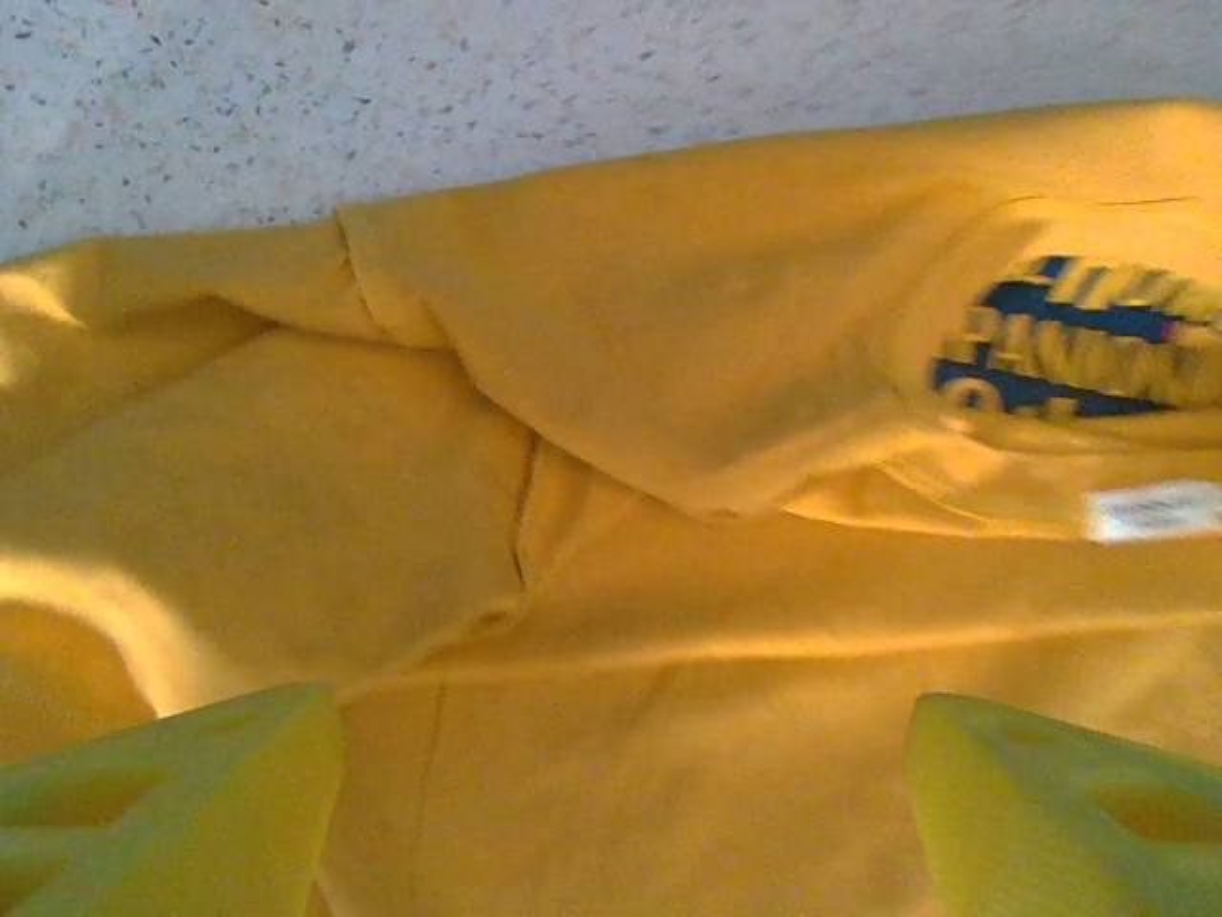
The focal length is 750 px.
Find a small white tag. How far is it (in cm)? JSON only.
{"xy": [1177, 507], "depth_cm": 25.9}
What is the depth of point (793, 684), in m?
0.23
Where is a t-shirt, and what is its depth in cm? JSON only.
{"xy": [642, 469], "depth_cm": 19.8}
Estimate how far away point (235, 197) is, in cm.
20.5
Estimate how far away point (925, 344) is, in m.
0.22
